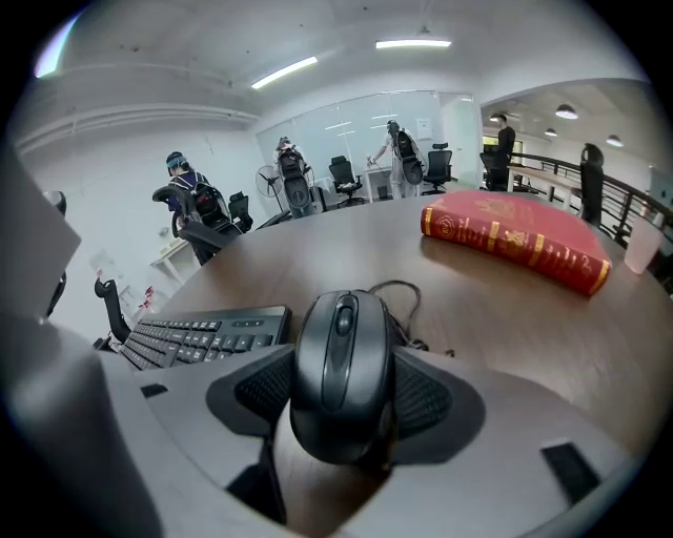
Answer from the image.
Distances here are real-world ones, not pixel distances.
Input: What is the direct line distance between point x=370, y=245 and point x=365, y=183? Roughly is fine.
Output: 372cm
Input: What's the additional depth of point x=317, y=171 compared with point x=439, y=288? Roughly is fine.
Output: 332cm
Input: Distance of point x=231, y=188 from the lens? Roughly is fine.
Output: 279cm
Input: what depth is point x=386, y=248 at
Roughly is fine.
Output: 25cm
Input: How far into the scene is point x=370, y=245, counting from the camera? Roughly is fine.
Output: 26cm
Input: From this vantage point, how far off is point x=365, y=183? Roughly is fine.
Output: 338cm
